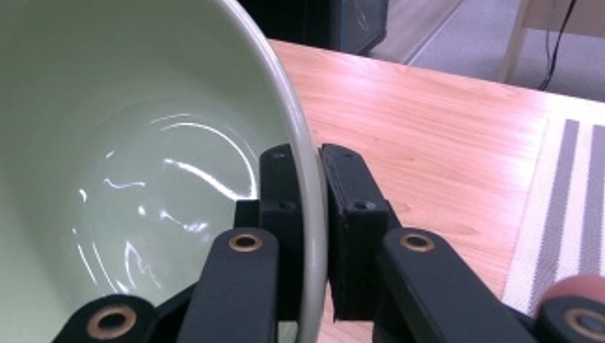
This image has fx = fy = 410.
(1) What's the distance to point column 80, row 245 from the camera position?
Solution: About 165 millimeters.
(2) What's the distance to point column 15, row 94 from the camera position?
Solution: About 149 millimeters.
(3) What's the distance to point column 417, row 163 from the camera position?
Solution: About 370 millimeters.
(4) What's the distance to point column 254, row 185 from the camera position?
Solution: About 154 millimeters.
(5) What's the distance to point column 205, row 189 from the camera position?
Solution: About 160 millimeters.
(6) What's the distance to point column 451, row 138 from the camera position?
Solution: About 397 millimeters.
